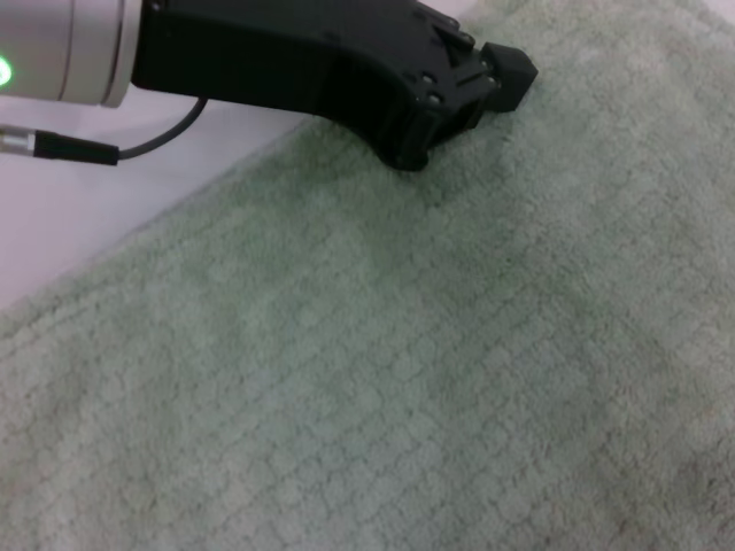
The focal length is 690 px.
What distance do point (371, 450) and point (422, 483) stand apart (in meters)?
0.02

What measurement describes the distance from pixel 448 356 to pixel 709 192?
10.7 cm

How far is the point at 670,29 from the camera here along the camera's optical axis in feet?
0.88

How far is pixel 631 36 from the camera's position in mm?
270

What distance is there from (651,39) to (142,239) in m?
0.20

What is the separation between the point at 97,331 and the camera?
0.24 meters

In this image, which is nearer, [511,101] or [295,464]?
[295,464]

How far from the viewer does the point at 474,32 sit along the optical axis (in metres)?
0.28

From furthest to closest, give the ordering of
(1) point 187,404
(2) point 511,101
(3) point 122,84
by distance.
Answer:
(2) point 511,101, (1) point 187,404, (3) point 122,84

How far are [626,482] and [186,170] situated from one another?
19.0 cm

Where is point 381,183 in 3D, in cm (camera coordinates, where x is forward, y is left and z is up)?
(25.5, -0.2, 3.5)

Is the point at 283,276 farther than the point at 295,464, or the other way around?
the point at 283,276

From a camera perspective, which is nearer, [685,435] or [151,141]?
[685,435]

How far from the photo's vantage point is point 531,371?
0.22 metres

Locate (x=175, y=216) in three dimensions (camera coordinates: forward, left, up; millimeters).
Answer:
(258, 74, 22)

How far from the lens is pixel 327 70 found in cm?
21.7

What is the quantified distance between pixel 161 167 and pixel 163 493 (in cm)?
12.5

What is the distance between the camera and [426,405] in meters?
0.22

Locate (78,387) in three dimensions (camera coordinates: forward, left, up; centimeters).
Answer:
(23.2, 9.8, -3.7)

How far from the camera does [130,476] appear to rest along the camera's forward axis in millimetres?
219

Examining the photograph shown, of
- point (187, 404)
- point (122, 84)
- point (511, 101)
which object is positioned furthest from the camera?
point (511, 101)

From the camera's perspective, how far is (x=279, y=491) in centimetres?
21.2

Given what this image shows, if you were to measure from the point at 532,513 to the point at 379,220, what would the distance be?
10.9 cm
